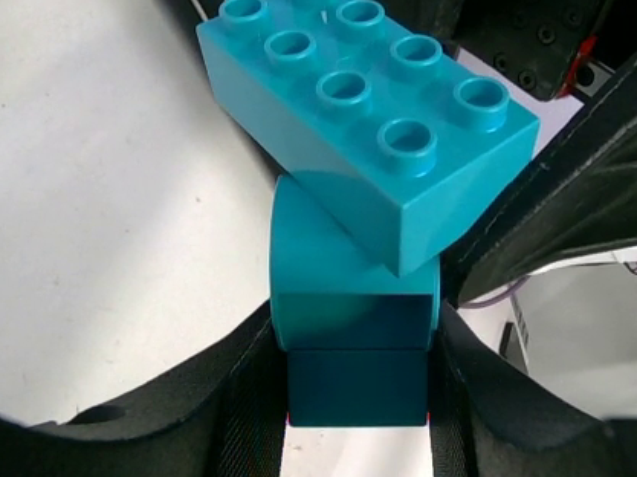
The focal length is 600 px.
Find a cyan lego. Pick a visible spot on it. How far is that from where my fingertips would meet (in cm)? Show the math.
Where the fingertips would meet: pixel (359, 301), depth ≈ 14.9 cm
Cyan lego: pixel (404, 141), depth ≈ 9.2 cm
Ahead = object depth − fingertip depth = 9.2 − 14.9 = -5.7 cm
Right of the fingertips ≈ 0.9 cm
Down from the fingertips ≈ -3.1 cm
Distance = √(ahead² + right² + down²) = √((-5.7)² + 0.9² + (-3.1)²) = 6.6 cm
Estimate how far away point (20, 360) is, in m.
0.278
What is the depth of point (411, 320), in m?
0.113
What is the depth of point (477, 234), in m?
0.110
